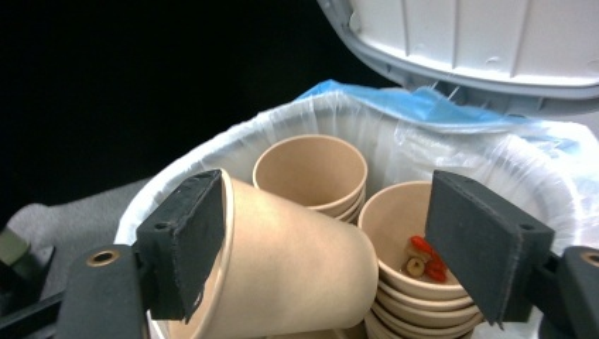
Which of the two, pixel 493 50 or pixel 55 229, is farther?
pixel 55 229

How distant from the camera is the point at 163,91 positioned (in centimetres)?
63.7

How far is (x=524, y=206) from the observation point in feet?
0.526

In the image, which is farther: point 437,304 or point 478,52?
point 478,52

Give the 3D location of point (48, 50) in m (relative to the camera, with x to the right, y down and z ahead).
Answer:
(-0.424, -0.202, 0.517)

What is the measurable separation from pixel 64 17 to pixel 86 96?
5.78 inches

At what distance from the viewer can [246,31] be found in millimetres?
603

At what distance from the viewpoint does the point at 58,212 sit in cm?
126.4

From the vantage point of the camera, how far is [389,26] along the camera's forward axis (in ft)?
0.645

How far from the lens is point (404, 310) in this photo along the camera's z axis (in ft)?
0.486

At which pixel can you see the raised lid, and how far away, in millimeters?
[481, 43], 163 millimeters

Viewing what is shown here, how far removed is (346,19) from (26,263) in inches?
53.42

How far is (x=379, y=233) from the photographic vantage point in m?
0.198

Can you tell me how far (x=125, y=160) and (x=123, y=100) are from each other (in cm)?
17.2

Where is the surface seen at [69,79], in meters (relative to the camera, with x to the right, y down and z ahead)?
(-0.420, -0.165, 0.560)

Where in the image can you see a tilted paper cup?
(297, 271)

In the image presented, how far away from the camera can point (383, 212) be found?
0.193 metres

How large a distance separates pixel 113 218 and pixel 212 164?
1.262 m

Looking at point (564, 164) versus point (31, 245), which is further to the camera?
point (31, 245)
